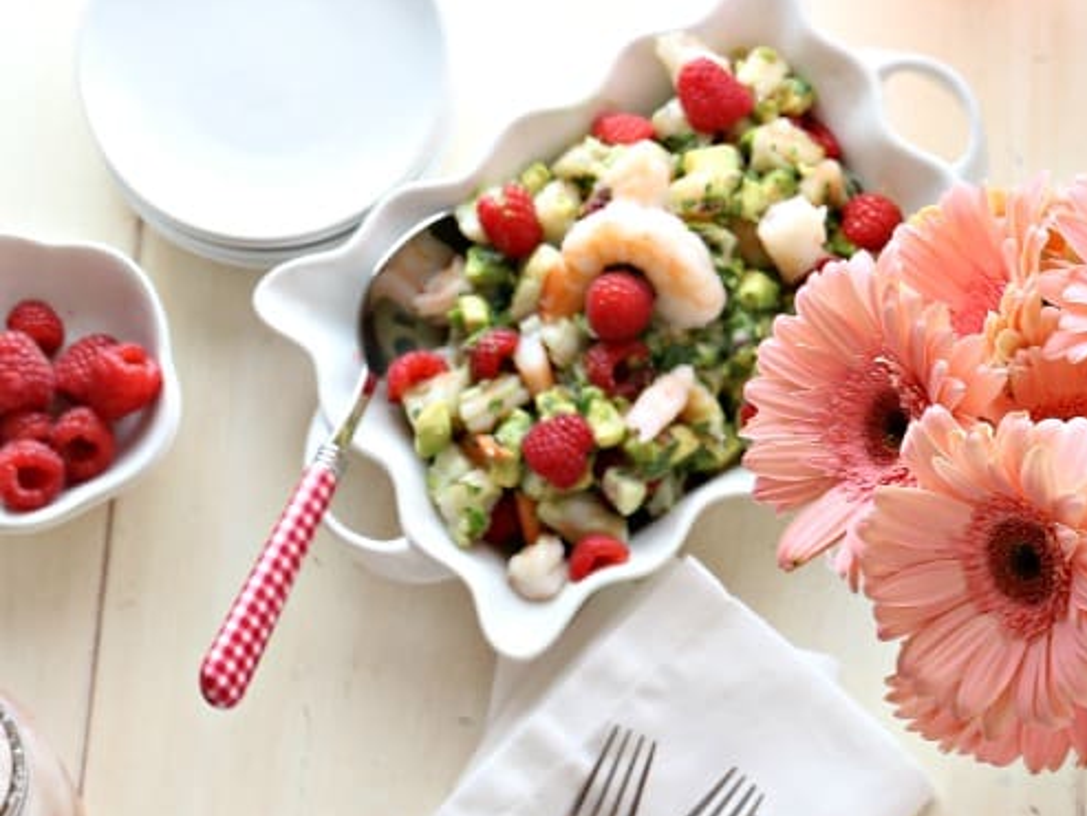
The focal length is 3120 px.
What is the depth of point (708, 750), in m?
1.123
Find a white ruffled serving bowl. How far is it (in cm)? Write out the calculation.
Pixel: (541, 133)
Opposite edges: (329, 523), (845, 47)
Size in pixels = sqrt((845 - 329)^2 + (523 - 47)^2) = 702 px
Real size ≈ 25.7 cm
Distance = focal length * real size / size in pixels = 3120 * 25.7 / 702 = 114.2 cm
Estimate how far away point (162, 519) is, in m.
1.167
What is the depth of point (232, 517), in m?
1.166
